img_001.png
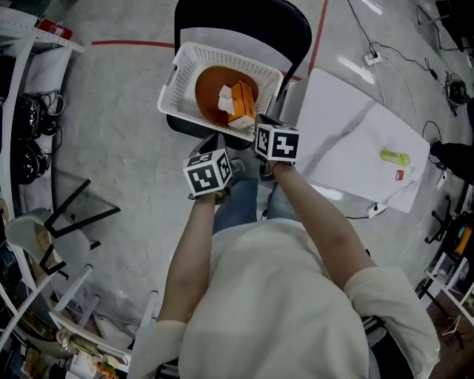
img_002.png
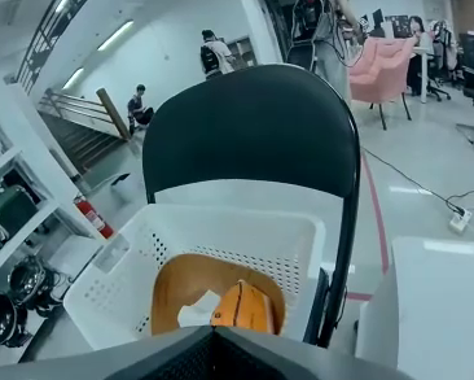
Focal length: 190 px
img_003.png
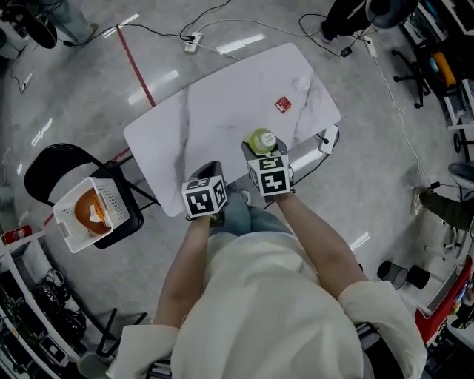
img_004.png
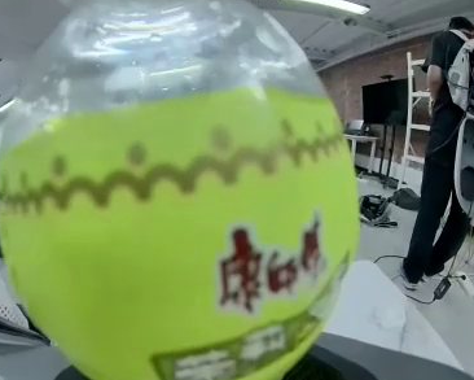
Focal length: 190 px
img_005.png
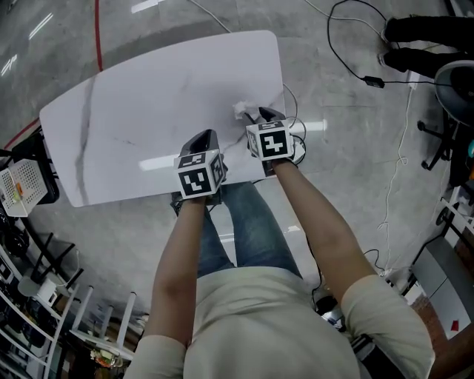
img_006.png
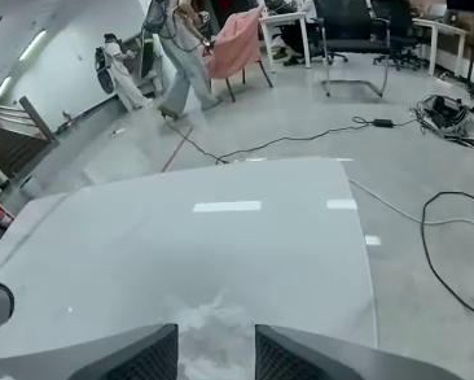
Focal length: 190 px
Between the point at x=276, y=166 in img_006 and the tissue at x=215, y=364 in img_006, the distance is 25 cm.
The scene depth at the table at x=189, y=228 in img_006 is 23 cm.
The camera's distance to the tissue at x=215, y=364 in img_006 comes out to 11 cm.
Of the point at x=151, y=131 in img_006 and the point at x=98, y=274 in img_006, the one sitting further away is the point at x=151, y=131 in img_006.
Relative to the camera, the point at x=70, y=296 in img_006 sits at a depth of 18 cm.
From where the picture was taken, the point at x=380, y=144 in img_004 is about 333 cm away.
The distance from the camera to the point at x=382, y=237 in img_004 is 148 cm.
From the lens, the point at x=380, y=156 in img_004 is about 335 cm away.
